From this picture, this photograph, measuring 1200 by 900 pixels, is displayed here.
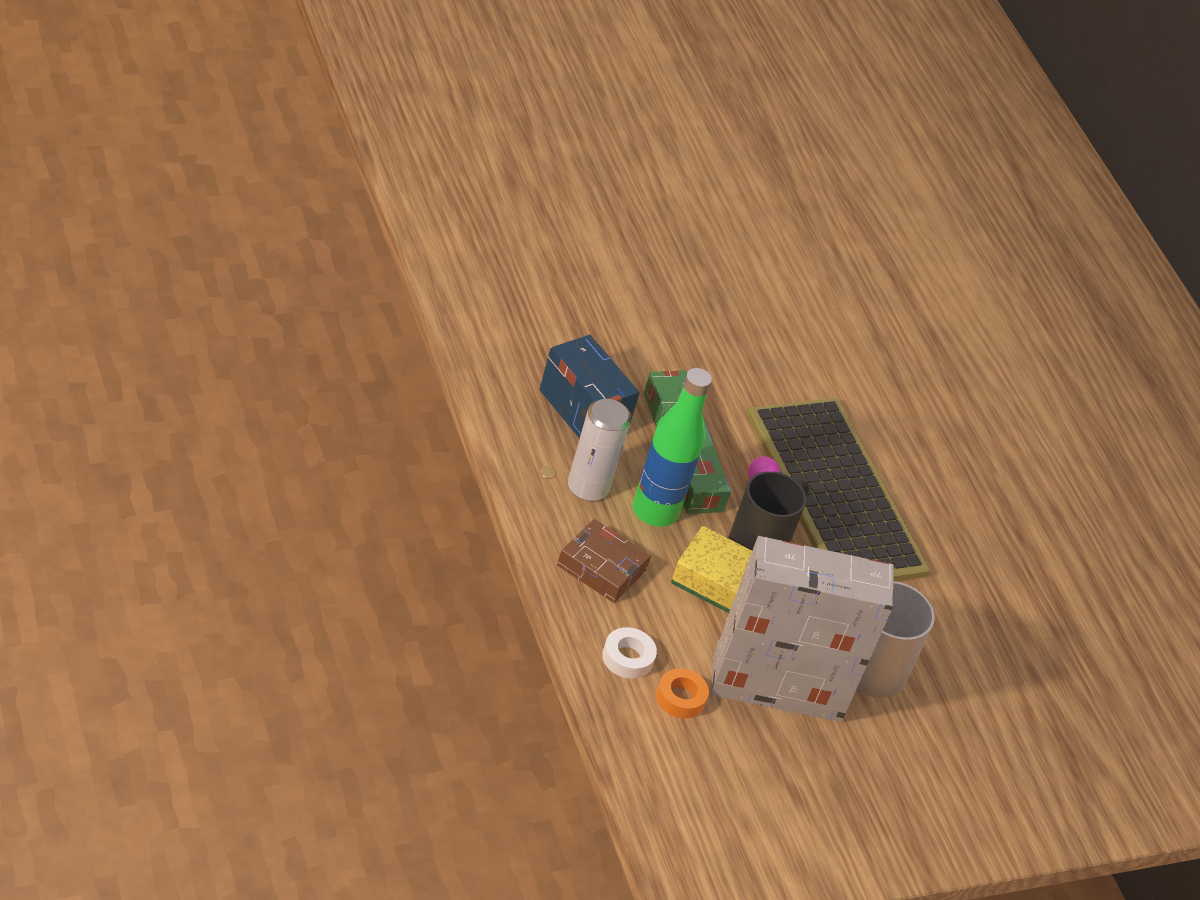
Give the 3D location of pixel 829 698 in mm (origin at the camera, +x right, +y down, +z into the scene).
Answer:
(264, 286, 2896)

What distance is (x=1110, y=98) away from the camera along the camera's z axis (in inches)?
147.78

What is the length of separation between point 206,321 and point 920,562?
171.6cm

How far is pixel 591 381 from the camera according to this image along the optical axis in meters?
3.119

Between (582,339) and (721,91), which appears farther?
(721,91)

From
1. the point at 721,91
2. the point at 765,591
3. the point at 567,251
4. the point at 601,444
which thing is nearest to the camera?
the point at 765,591

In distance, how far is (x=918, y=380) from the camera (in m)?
3.362

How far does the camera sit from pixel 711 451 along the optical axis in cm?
313.2

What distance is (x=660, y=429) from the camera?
299.0 cm

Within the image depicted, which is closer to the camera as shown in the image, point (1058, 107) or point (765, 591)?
point (765, 591)

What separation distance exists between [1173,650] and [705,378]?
69.7 cm

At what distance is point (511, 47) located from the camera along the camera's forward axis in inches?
145.02

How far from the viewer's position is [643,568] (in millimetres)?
3007

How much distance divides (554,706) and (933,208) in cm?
99.0

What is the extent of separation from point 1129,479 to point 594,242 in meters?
0.783

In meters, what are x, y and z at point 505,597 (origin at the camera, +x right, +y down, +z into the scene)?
(-0.154, 0.240, 4.090)

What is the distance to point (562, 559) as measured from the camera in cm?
298.9
